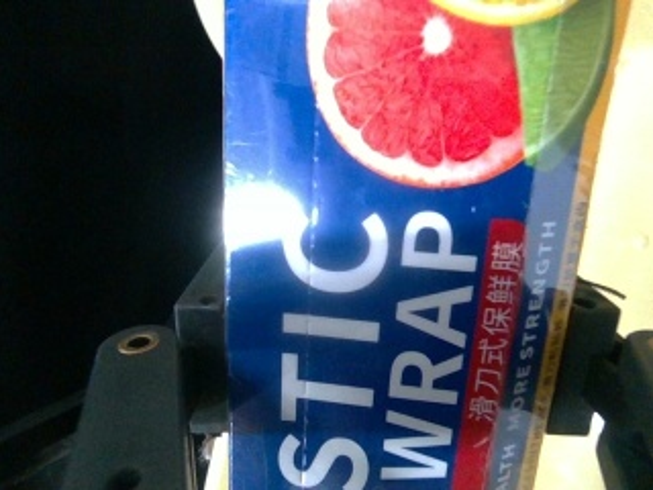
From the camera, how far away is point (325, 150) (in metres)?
0.061

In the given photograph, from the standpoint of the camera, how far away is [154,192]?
87.6cm

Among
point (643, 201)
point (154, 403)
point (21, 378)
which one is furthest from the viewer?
point (21, 378)

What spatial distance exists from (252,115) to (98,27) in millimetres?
843

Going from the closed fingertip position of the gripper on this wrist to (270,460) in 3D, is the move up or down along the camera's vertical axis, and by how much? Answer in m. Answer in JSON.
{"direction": "down", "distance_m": 0.030}

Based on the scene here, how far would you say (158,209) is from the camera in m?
0.891

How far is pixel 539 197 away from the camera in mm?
60

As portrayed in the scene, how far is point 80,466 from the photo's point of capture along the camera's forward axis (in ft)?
0.167

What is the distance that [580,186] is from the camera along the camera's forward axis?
0.060 metres

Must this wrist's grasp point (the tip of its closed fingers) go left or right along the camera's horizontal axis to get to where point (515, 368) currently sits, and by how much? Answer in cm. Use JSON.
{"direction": "right", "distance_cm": 1.9}

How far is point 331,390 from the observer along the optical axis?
0.231 ft

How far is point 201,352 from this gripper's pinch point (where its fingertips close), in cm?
4.8

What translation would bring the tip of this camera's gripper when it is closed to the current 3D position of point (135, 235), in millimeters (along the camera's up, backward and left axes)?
(25, -756, 383)

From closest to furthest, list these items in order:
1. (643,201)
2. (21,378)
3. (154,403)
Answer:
(154,403)
(643,201)
(21,378)

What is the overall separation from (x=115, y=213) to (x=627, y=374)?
88.3 cm

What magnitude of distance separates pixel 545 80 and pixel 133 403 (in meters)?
0.069

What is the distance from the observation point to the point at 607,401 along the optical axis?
0.072m

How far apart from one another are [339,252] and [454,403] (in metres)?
0.030

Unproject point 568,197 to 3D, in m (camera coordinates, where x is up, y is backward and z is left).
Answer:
(0.007, -0.060, -0.033)

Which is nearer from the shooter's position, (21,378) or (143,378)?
(143,378)

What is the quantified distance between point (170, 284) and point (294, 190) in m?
0.950

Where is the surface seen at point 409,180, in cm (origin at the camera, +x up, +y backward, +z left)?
(0.9, -6.1, -1.1)

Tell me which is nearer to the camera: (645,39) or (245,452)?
(245,452)

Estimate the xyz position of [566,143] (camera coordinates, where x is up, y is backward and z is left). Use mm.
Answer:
(13, -58, -31)

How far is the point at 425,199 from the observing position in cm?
6.1

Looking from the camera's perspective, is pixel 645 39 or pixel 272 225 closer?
pixel 272 225

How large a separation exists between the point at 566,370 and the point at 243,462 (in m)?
0.058
